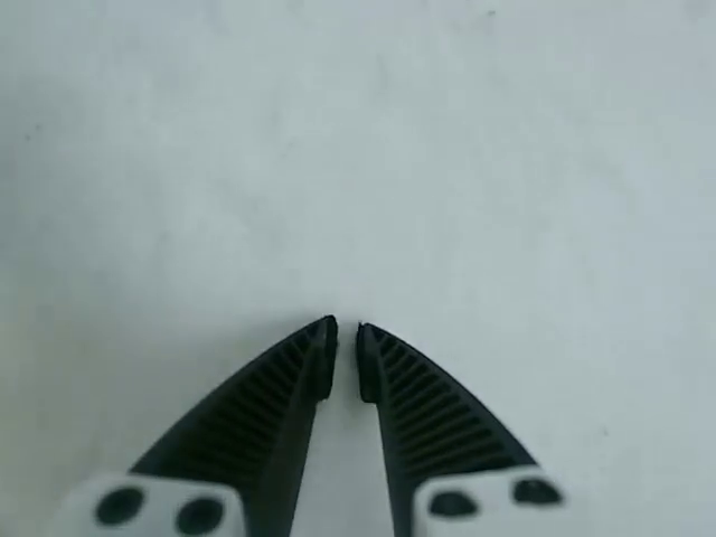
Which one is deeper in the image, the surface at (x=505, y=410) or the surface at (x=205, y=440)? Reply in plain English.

The surface at (x=505, y=410) is farther.

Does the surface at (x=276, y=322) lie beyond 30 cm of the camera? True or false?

false

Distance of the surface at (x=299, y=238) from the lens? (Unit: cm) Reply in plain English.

Roughly 14.9 cm.

